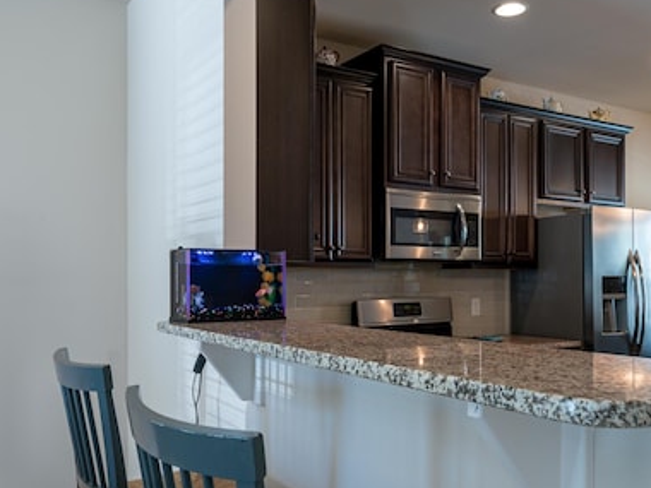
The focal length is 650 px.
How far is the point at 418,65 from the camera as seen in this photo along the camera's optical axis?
141 inches

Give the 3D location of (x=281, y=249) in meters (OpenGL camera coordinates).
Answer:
(-0.16, -0.02, -2.43)

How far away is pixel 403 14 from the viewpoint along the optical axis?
338cm

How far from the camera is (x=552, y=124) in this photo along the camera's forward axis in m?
4.28

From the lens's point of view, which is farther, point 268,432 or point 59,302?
point 59,302

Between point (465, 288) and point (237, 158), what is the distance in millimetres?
2452

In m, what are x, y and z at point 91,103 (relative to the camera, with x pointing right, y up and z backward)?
(-1.15, 0.69, -3.36)

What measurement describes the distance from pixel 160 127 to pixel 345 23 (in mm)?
1214

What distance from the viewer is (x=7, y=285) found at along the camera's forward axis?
3.13 metres

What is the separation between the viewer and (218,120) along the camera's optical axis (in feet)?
7.65

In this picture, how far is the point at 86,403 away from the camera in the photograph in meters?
1.73

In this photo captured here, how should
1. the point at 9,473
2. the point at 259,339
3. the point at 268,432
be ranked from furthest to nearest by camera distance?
the point at 9,473, the point at 268,432, the point at 259,339

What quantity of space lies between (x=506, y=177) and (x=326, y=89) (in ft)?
4.56

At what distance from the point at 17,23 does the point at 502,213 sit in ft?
9.22

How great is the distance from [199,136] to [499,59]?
2.29m

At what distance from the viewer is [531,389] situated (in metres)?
0.77

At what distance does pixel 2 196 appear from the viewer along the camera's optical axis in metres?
3.13

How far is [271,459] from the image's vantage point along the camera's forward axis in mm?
2070

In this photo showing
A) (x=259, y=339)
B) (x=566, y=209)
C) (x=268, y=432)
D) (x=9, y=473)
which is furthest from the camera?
(x=566, y=209)

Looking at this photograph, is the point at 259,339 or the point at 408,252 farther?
the point at 408,252

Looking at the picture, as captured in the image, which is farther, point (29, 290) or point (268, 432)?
point (29, 290)

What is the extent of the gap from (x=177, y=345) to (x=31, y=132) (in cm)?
131

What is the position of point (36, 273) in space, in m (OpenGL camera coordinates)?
(-1.37, -0.14, -3.19)
